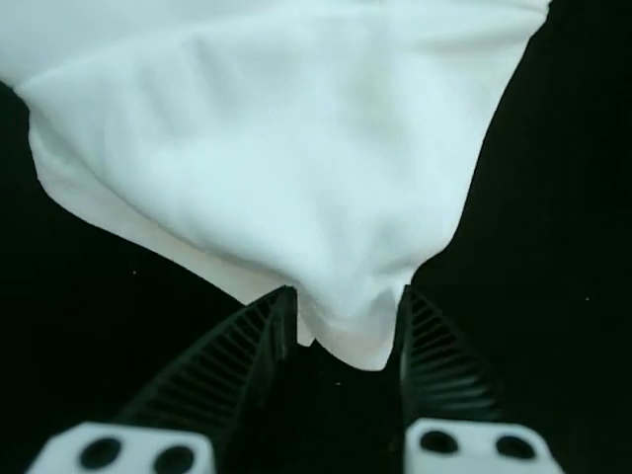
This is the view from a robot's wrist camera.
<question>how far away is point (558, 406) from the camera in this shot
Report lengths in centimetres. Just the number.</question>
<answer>18.5</answer>
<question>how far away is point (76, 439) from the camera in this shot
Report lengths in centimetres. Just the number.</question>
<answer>7.5</answer>
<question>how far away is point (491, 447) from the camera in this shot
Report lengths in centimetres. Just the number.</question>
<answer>7.4</answer>
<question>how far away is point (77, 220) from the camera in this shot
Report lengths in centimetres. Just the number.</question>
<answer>16.2</answer>
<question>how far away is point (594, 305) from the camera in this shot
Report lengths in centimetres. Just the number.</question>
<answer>17.0</answer>
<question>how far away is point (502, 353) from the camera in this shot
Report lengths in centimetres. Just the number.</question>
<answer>17.8</answer>
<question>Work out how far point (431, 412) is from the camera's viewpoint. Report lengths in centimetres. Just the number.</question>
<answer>8.3</answer>
